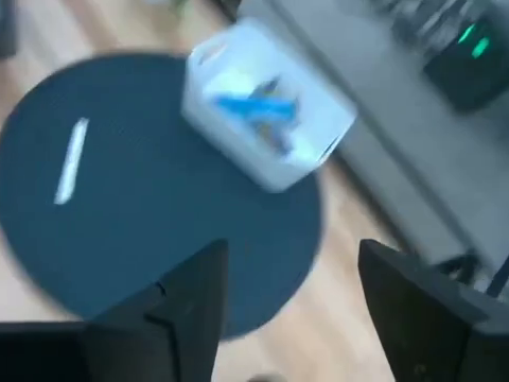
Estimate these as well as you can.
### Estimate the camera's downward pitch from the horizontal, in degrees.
Approximately 54 deg

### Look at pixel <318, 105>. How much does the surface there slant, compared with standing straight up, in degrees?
Approximately 18 deg

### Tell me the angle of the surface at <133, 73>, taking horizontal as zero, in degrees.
Approximately 1 deg

